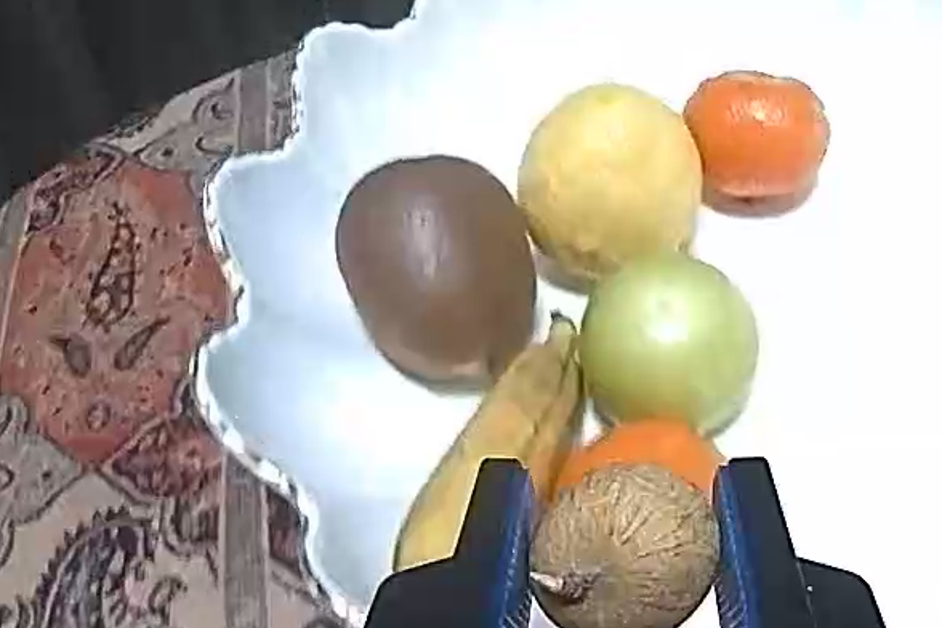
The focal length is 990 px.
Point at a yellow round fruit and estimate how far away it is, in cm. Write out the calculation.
Pixel: (611, 180)
Endpoints: (525, 212), (696, 145)
Span in the image = sqrt((696 - 525)**2 + (212 - 145)**2) = 184 px
True span ~ 5.2 cm
Depth = focal length * true span / span in the image = 990 * 5.2 / 184 = 28.0 cm
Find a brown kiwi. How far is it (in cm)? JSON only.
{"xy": [434, 273], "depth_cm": 25.2}
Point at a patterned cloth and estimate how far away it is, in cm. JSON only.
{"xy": [58, 433], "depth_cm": 27.5}
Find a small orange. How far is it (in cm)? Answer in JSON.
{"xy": [758, 140], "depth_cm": 30.1}
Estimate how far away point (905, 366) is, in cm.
28.2
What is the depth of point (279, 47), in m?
0.590
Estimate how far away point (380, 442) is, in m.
0.250
